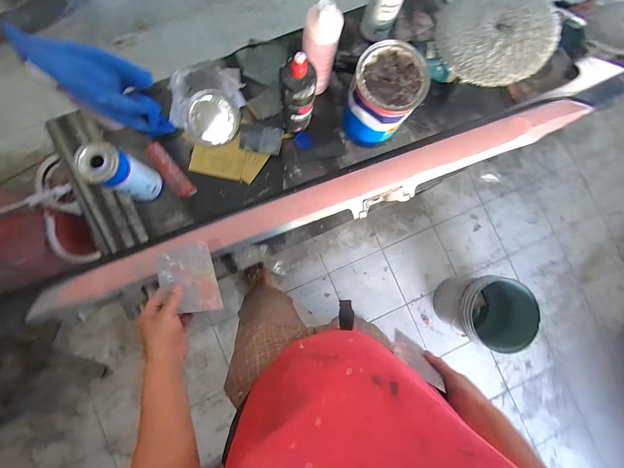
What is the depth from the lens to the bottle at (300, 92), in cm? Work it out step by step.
Edge pixels: (296, 52), (302, 131)
Actual size across the line of sight ≈ 18.7 cm
Size in the image = √((302 - 296)² + (131 - 52)²) = 79 px
Focal length ≈ 280 px
Distance = focal length · actual size / size in the image = 280 · 18.7 / 79 = 66.3 cm
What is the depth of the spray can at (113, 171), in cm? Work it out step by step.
Edge pixels: (74, 154), (163, 186)
Actual size across the line of sight ≈ 21.4 cm
Size in the image = √((163 - 74)² + (186 - 154)²) = 95 px
Distance = focal length · actual size / size in the image = 280 · 21.4 / 95 = 63.1 cm
